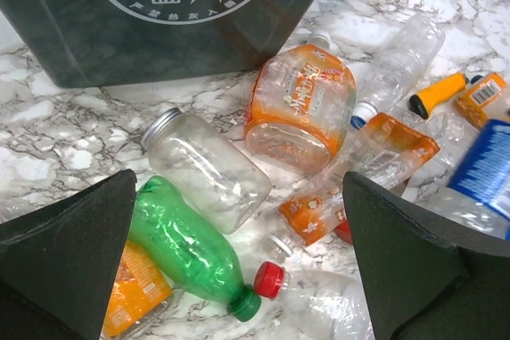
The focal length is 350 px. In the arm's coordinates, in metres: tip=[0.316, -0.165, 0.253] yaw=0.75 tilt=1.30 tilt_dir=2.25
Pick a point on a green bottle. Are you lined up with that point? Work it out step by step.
Green bottle: pixel (186, 247)
Where the gripper would land if lowered vertically: (194, 238)
Error right in the image ≈ -0.006 m
Error up in the image ≈ -0.008 m
Image right, in the arm's axes = (cos(yaw), sin(yaw)) = (cos(0.75), sin(0.75)) = (0.732, 0.682)
Image up, in the arm's axes = (-sin(yaw), cos(yaw)) = (-0.682, 0.732)
Move = error right × image right + error up × image up = -0.006 × (0.732, 0.682) + (-0.008) × (-0.682, 0.732) = (0.001, -0.010) m
New position = tip + move = (0.316, -0.165) + (0.001, -0.010) = (0.317, -0.175) m
Distance to move = √(0.001² + (-0.010)²) = 0.010 m
Lined up (within 0.02 m)? 0.010 < 0.02, so yes
